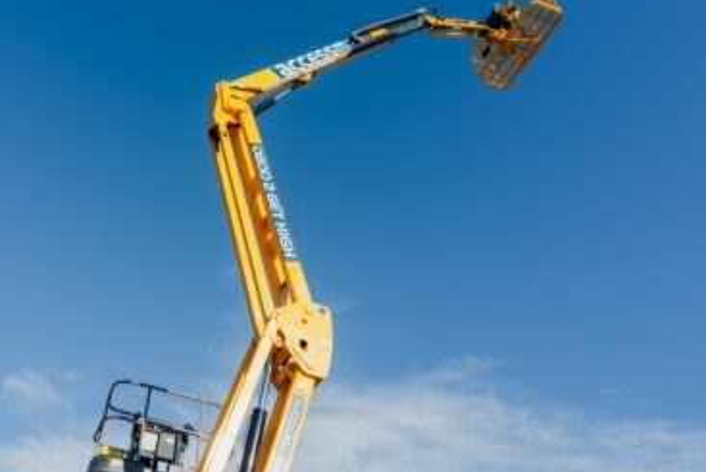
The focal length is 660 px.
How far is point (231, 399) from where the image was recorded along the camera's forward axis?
6063 millimetres

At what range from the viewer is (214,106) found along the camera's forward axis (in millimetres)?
8162

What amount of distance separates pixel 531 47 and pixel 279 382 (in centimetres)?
795

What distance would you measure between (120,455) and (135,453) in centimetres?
22

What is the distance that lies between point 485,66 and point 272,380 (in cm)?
778

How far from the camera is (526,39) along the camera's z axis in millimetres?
11569

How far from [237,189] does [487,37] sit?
6.37 metres

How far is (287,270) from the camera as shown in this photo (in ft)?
23.0

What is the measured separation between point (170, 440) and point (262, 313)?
2718mm

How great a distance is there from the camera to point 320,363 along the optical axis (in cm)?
647

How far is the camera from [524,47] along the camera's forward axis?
11.6 metres

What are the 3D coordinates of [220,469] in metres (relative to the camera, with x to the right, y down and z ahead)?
(-1.12, 1.95, 5.67)

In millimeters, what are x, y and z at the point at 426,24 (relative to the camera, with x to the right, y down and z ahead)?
(1272, -3696, 11376)

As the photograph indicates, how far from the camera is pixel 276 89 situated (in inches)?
351

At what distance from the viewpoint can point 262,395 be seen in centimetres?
620

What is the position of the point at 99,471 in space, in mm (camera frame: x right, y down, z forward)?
(-2964, 2722, 7729)

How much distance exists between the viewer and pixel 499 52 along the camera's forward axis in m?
11.9

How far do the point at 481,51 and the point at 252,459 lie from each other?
343 inches
